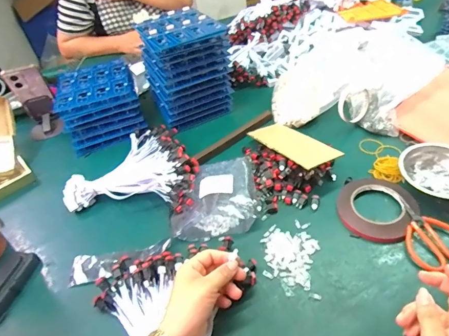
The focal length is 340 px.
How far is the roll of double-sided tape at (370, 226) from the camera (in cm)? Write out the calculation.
Opposite edges: (336, 210), (420, 211)
True size ≈ 13.8 cm
Size in pixels = √((420 - 336)² + (211 - 210)²) = 84 px
Distance = focal length · true size / size in pixels = 340 · 13.8 / 84 = 55.9 cm
